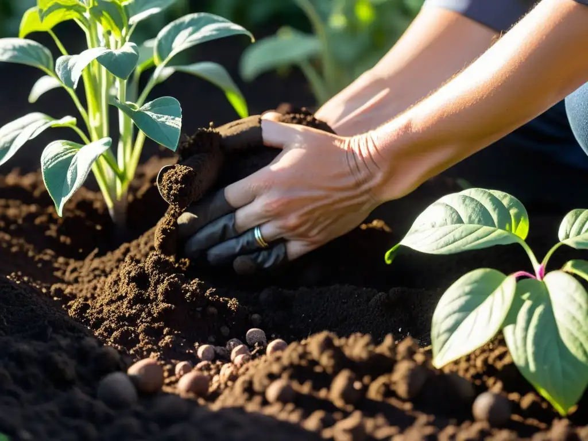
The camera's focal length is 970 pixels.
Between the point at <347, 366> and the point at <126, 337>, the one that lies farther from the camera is the point at <126, 337>.
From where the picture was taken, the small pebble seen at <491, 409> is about 28.5 inches away.
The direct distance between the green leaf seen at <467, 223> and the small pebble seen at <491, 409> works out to 6.3 inches.
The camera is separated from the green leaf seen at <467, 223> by 31.6 inches.
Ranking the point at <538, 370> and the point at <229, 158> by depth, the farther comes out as the point at <229, 158>.
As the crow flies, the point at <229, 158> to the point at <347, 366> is 13.5 inches.
